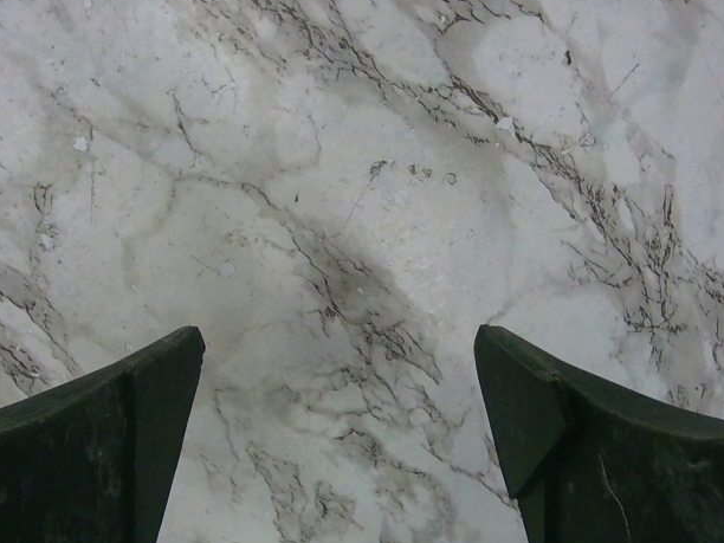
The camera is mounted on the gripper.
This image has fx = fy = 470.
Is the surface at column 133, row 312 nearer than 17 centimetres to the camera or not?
No.
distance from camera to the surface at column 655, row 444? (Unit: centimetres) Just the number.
6.2
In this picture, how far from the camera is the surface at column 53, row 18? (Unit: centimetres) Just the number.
19.5
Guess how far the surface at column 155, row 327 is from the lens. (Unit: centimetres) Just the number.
21.6
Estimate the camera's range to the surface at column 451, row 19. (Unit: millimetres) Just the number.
215
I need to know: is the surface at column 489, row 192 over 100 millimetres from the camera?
Yes.
